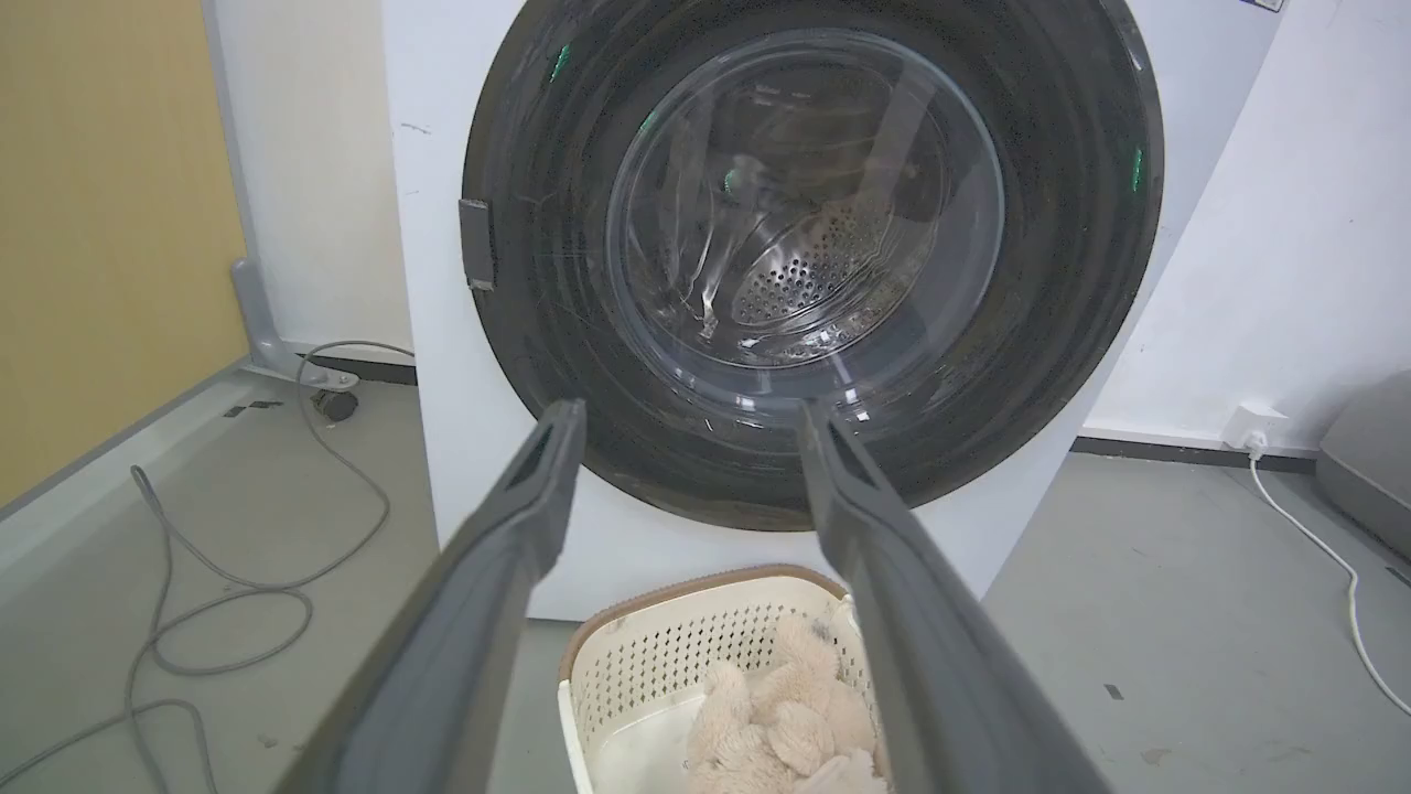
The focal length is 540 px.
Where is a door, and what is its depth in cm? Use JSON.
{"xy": [529, 275], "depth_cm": 40.0}
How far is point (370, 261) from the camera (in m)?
0.97
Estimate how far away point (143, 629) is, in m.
0.58
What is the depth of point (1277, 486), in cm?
114.7
